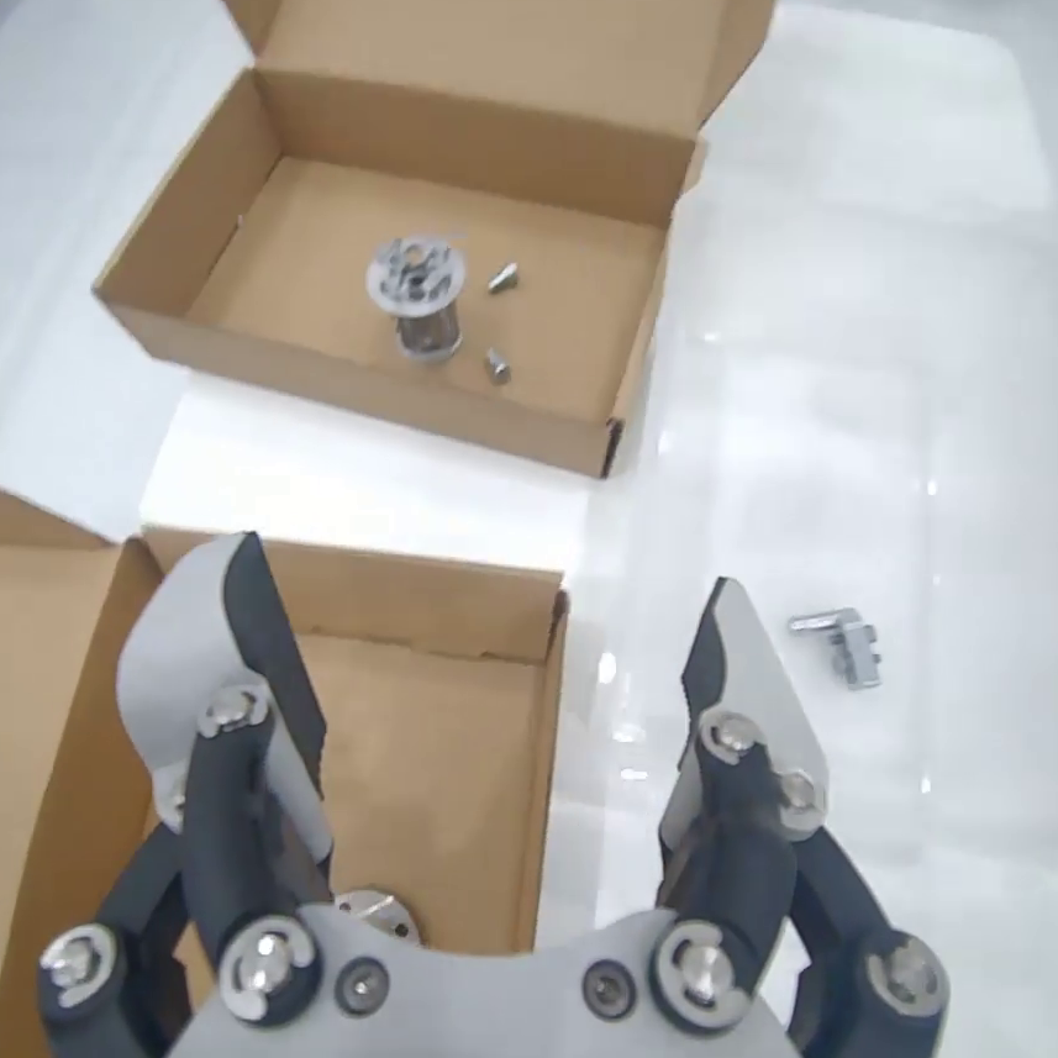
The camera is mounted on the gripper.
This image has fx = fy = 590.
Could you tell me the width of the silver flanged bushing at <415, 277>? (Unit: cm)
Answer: about 4.9 centimetres
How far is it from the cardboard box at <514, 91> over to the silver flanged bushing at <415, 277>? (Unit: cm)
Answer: about 14.8 centimetres
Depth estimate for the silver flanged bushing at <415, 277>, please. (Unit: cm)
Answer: about 33.2 centimetres
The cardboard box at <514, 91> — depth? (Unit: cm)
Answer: about 35.7 centimetres
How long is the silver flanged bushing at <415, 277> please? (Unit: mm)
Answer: about 71 millimetres
